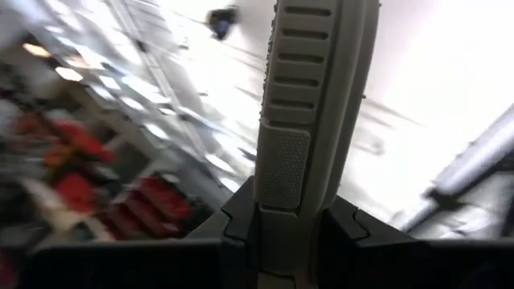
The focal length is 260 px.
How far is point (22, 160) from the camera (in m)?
2.27
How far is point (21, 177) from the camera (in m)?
2.18
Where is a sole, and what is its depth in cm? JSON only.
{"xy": [283, 189], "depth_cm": 7.6}
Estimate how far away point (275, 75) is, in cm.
6.8
